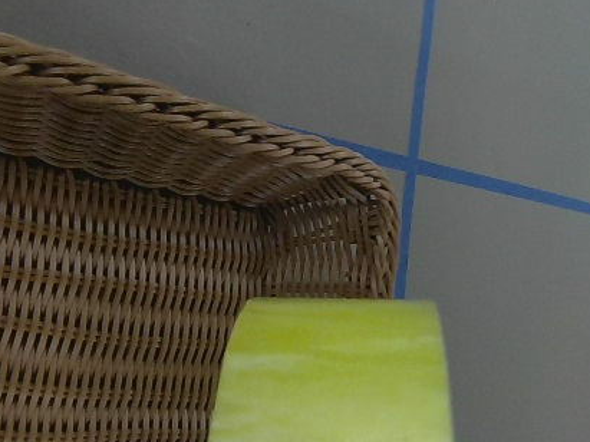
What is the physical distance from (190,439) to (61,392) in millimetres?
72

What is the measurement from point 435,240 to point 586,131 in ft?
0.68

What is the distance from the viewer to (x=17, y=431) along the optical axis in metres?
0.28

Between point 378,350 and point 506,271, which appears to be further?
point 506,271

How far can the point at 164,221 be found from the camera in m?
0.32

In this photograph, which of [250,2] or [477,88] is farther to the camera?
[477,88]

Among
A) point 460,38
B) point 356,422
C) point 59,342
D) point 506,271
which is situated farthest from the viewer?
point 506,271

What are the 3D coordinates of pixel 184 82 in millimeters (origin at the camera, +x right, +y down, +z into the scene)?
(-57, -71, 338)

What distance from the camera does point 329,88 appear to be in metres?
0.40

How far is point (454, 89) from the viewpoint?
46.6cm

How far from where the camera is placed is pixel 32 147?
267mm

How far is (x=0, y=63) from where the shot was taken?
21.8 cm

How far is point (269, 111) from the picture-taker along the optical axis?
372 millimetres

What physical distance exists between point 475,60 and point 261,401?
15.46 inches

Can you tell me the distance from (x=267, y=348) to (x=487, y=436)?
0.40m

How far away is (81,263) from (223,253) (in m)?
0.07

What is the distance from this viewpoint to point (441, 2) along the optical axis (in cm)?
45.6

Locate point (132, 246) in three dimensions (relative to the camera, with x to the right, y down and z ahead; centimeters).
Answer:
(-7.5, 1.2, 30.5)

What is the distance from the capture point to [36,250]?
27.8cm

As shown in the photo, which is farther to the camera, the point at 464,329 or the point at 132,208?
the point at 464,329

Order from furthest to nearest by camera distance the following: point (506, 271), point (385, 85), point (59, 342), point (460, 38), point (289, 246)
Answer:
point (506, 271)
point (460, 38)
point (385, 85)
point (289, 246)
point (59, 342)

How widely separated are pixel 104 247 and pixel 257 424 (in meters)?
0.18

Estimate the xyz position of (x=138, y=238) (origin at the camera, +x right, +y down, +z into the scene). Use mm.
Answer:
(-73, 8, 307)
